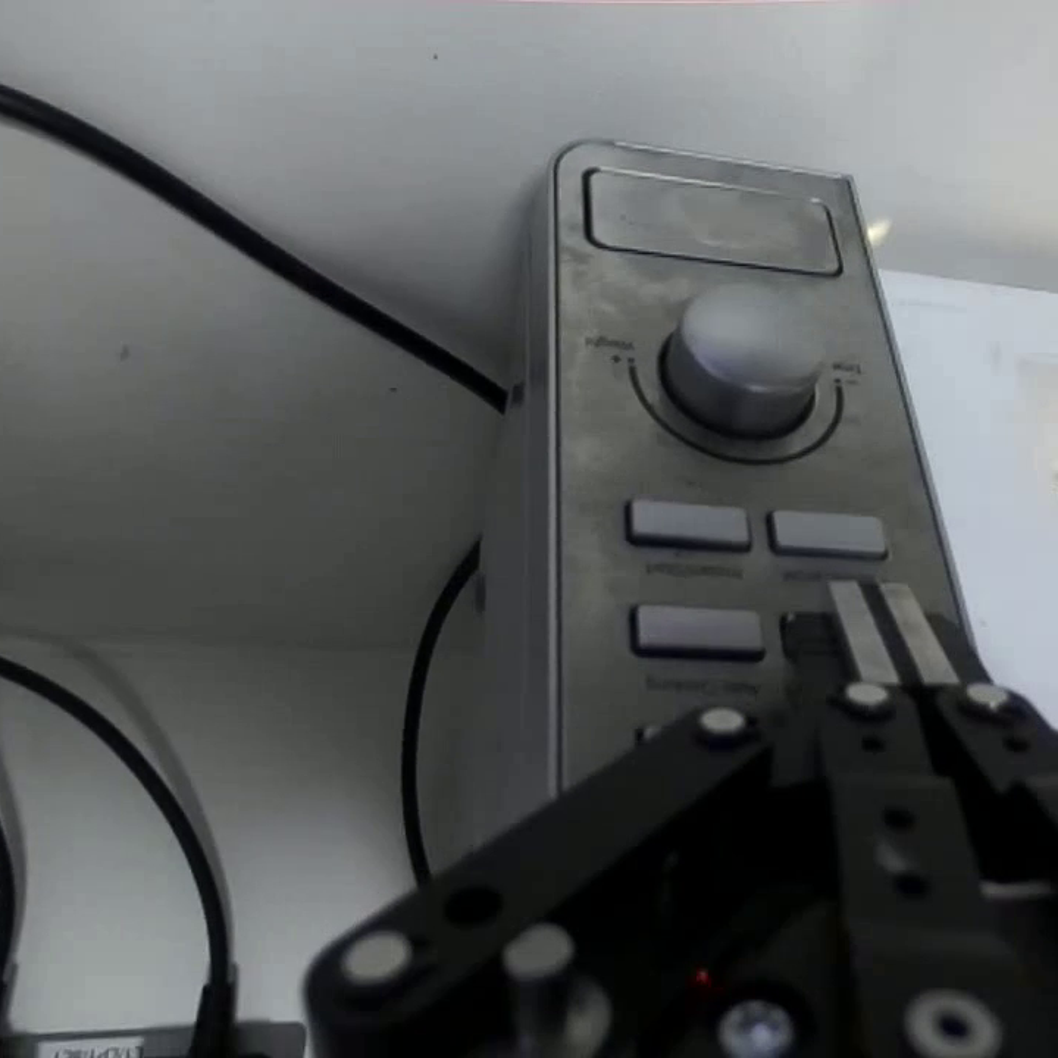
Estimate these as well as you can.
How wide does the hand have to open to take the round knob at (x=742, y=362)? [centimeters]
Roughly 3.1cm.

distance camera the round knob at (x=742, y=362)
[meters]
Roughly 0.196m.

